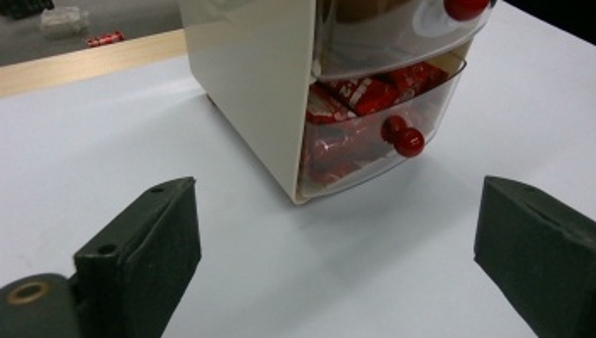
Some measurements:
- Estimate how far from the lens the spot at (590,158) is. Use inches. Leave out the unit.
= 11.6
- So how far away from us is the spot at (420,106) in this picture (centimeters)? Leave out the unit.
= 22.1
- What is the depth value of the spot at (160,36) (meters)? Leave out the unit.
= 0.429
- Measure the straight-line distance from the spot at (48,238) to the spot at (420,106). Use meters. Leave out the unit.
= 0.233
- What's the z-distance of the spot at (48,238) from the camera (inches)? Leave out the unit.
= 8.6
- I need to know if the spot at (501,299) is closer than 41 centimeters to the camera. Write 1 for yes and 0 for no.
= 1
